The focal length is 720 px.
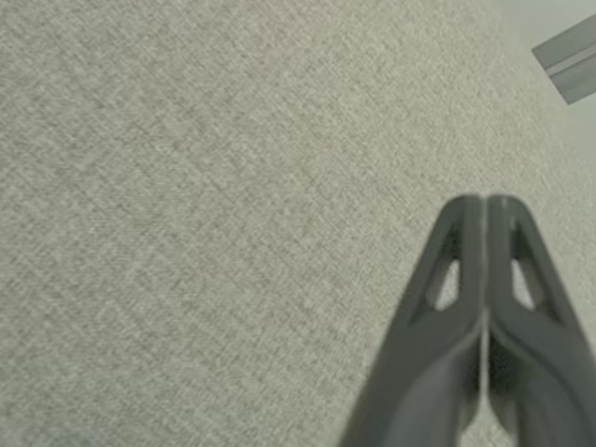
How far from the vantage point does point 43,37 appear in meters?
0.19

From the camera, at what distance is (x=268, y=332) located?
200 millimetres

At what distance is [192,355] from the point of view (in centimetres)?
18.5

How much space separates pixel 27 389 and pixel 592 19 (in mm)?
698

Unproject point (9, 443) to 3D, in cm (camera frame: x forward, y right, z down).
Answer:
(15.6, -5.5, 4.3)

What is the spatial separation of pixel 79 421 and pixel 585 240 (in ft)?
0.91

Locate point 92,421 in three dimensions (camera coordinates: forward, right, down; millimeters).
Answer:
(166, -42, 42)

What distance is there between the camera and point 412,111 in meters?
0.28

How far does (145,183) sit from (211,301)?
0.03 metres

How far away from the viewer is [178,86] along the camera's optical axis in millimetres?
208

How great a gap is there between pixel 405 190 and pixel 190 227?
93 mm

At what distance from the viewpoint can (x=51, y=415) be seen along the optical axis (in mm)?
162

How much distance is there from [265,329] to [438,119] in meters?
0.14

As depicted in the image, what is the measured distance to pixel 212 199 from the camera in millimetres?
202

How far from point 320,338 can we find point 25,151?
9.1 cm

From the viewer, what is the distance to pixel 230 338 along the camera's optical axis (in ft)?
0.63

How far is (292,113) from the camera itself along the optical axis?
0.766 ft

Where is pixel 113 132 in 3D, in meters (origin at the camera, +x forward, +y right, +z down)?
(0.190, -0.045, -0.023)
